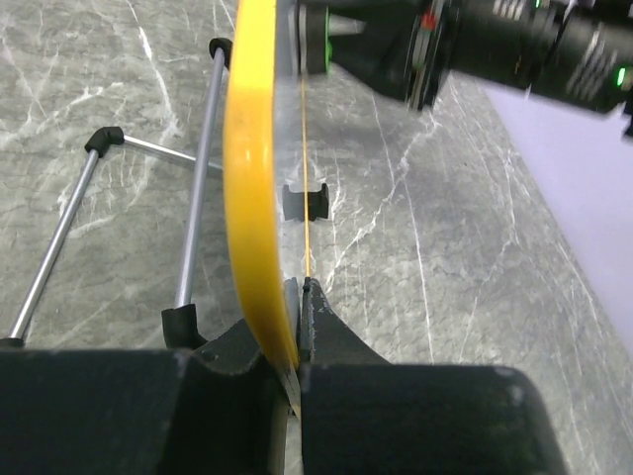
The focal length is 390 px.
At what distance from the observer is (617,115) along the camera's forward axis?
2.044 feet

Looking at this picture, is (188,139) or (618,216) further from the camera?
(618,216)

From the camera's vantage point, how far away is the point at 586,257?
25.57 inches

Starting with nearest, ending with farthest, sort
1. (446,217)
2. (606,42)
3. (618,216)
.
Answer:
(606,42) < (446,217) < (618,216)

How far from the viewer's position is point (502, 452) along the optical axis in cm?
2.9

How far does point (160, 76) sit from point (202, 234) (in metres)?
0.134

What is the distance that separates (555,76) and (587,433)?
0.403 meters

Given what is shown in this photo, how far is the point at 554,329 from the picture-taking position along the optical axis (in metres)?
0.485

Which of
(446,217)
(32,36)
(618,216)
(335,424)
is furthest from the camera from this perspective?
(618,216)

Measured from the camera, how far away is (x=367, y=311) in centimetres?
31.4

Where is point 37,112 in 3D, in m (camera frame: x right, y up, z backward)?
(-0.166, 0.076, -0.228)

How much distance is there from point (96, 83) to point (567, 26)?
0.967 feet

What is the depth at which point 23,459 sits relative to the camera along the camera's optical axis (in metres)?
0.029

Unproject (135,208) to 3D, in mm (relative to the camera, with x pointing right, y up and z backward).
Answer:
(-111, 20, -239)

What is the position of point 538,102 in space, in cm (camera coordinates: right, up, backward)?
(41.5, 25.6, -71.2)

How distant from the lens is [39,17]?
256 millimetres

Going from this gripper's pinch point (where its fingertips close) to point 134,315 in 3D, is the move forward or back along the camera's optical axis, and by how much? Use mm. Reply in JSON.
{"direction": "forward", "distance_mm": 63}

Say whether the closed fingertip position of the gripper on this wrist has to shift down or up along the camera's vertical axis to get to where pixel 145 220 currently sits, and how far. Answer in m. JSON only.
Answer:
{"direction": "up", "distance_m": 0.030}

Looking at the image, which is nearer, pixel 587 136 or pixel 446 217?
pixel 446 217

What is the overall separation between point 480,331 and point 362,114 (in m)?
0.266

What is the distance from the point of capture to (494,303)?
428 mm

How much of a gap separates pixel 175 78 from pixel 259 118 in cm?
28.9

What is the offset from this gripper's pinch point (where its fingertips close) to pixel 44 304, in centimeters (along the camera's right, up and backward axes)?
(-12.9, -1.4, -4.1)

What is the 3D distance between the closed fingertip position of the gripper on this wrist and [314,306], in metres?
0.040

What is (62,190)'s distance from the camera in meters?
0.218

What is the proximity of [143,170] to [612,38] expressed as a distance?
28.8cm
